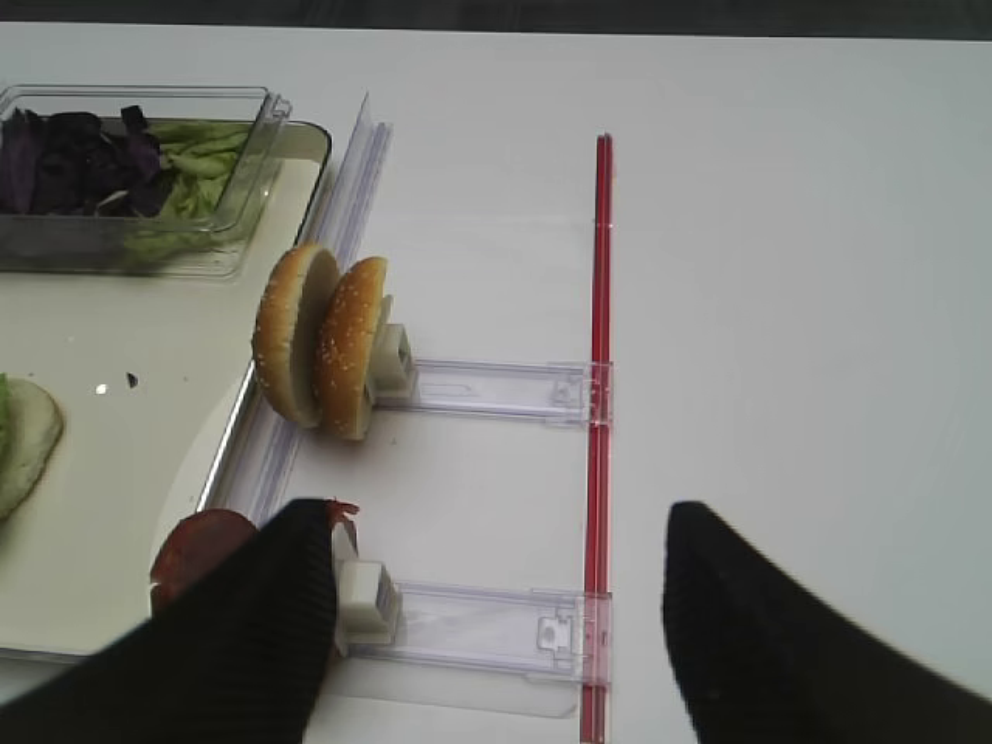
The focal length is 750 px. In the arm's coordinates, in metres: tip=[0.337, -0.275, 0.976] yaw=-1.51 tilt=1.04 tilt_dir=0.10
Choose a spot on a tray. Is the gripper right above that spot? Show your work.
Tray: at (78, 332)
Where the gripper would land: below the picture
Error right in the picture ~ -0.261 m
Error up in the picture ~ 0.238 m
Picture right, in the arm's axes = (cos(yaw), sin(yaw)) = (cos(-1.51), sin(-1.51)) = (0.061, -0.998)
Picture up, in the arm's axes = (-sin(yaw), cos(yaw)) = (0.998, 0.061)
Move = error right * picture right + error up * picture up = -0.261 * (0.061, -0.998) + 0.238 * (0.998, 0.061) = (0.222, 0.275) m
Target = tip + move = (0.337, -0.275) + (0.222, 0.275) = (0.559, 0.000) m
Length of the move = sqrt(0.222**2 + 0.275**2) = 0.353 m
Lined up (within 0.02 m)? 0.353 >= 0.02, so no
